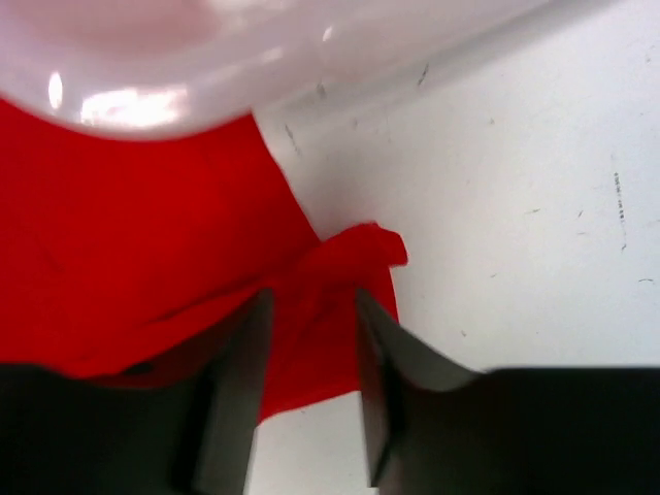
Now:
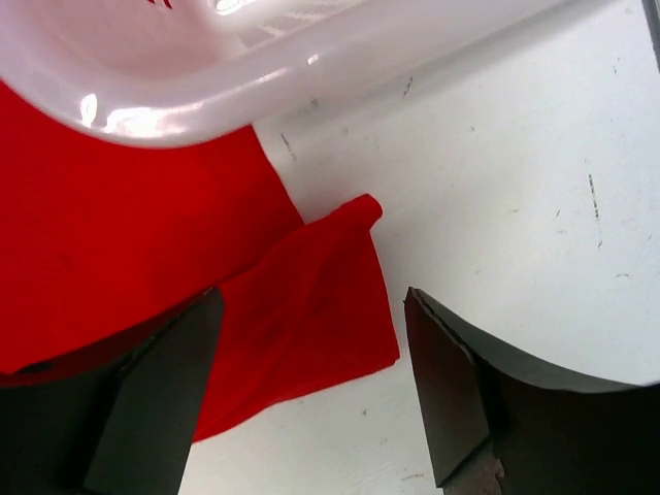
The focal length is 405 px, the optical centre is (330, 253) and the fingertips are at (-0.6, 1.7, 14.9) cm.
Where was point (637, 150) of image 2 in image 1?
out of view
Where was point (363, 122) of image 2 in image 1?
[374, 112]
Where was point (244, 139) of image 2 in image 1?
[244, 130]
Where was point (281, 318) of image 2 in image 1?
[284, 325]
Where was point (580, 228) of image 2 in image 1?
[602, 230]
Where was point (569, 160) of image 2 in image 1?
[594, 156]
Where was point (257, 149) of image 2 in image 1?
[258, 140]
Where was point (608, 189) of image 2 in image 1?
[635, 188]
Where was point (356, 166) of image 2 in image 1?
[365, 162]
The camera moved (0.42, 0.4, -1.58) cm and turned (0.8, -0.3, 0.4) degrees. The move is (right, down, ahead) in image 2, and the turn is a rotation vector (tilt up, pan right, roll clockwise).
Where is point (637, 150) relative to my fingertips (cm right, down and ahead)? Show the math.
Same point in image 1: out of view, so can't triangulate
Depth ~ 22.3 cm
Right of the camera ~ 17.2 cm
Down from the camera ~ -5.8 cm
Offset = (right, down, depth) - fingertips = (17.2, -5.8, 22.3) - (-0.6, 1.7, 14.9) = (17.8, -7.5, 7.4) cm
Would the fingertips close on that exact spot? no
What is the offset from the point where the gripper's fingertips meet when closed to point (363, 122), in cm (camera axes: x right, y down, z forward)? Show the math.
Same point in image 1: (374, 112)
Lens distortion: small
With the camera's turn undone = (374, 112) rotated by (-0.8, 0.3, -0.4) degrees = (375, 118)
Parallax in x = 375 - 363 = 12 px
Pixels from centre = 375 - 330 = 45 px
Depth = (focal length * move right - pixels from centre * move ahead) / parallax = (405 * 0.42 - 45 * (-1.58)) / 12 = (170.1 - (-71.1)) / 12 = 241.2 / 12 = 20.1 cm
Right of the camera = (x - centre x) * depth / focal length = (363 - 330) * 20.1 / 405 = 1.6 cm
Down from the camera = (y - centre y) * depth / focal length = (122 - 253) * 20.1 / 405 = -6.5 cm
Offset = (right, down, depth) - fingertips = (1.6, -6.5, 20.1) - (-0.6, 1.7, 14.9) = (2.2, -8.2, 5.2) cm
Would the fingertips close on that exact spot? no
